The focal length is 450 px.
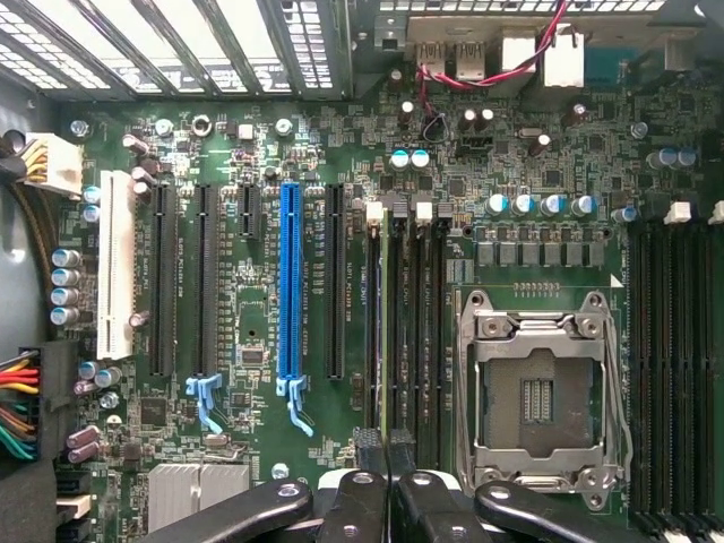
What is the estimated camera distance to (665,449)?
0.674 feet

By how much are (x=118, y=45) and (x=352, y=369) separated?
6.49 inches

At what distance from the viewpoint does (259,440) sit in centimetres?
21.1

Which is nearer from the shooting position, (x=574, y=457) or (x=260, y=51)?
(x=260, y=51)

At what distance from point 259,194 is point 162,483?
141 mm

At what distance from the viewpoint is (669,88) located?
0.213 m

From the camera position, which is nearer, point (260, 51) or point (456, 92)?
point (260, 51)

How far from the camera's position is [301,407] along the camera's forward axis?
20.8cm

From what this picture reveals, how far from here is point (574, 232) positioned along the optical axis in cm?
21.1

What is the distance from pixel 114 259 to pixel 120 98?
7.9 cm

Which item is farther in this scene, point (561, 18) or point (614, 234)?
point (614, 234)

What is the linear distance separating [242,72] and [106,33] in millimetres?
52

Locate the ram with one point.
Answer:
(385, 317)

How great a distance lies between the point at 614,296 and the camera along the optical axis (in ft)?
0.690

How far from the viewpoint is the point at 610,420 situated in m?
0.207

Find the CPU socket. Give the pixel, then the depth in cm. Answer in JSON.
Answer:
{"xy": [541, 397], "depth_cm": 20.7}

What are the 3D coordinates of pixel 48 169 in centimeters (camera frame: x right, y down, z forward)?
(-13.8, -4.7, 19.4)

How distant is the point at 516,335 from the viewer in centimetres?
20.5

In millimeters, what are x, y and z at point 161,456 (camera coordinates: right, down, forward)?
(-96, 86, 212)
